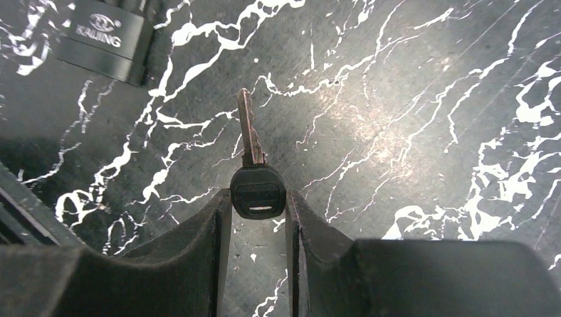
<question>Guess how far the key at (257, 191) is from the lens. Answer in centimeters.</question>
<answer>14.4 centimeters</answer>
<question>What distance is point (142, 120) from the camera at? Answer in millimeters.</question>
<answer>239 millimeters</answer>
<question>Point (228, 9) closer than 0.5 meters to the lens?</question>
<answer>Yes</answer>
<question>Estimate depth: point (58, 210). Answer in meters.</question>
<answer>0.252 meters</answer>
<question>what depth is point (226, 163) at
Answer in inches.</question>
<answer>9.3 inches</answer>
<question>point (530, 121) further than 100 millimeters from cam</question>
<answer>Yes</answer>
